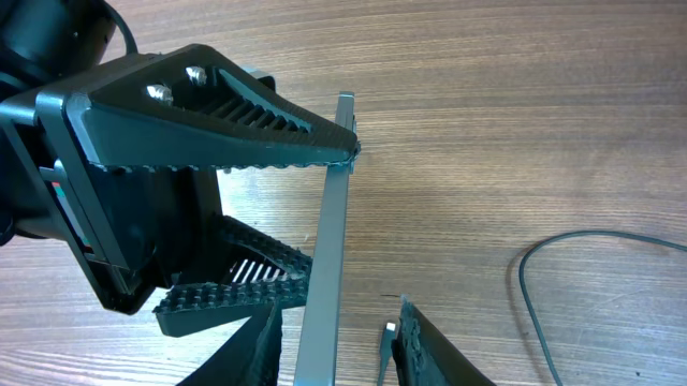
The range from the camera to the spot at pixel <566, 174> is 13.7 inches.
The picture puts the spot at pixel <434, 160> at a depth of 14.7 inches.
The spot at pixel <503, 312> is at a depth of 12.6 inches.
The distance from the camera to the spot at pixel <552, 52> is 15.2 inches.
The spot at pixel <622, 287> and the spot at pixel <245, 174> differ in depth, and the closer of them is the spot at pixel <622, 287>.
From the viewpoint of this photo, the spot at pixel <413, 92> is 15.7 inches away.
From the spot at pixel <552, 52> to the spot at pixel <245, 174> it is 14.7 inches.
